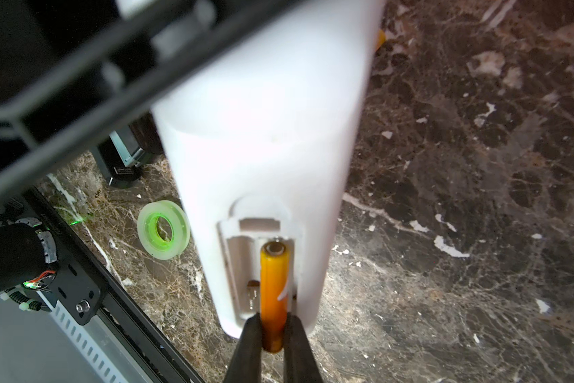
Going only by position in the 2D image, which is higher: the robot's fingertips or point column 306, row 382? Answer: the robot's fingertips
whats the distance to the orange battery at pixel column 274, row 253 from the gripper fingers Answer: 3.9 centimetres
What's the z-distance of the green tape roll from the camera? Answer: 21.1 centimetres
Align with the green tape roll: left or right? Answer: left
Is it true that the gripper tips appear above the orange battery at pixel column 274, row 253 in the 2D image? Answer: no
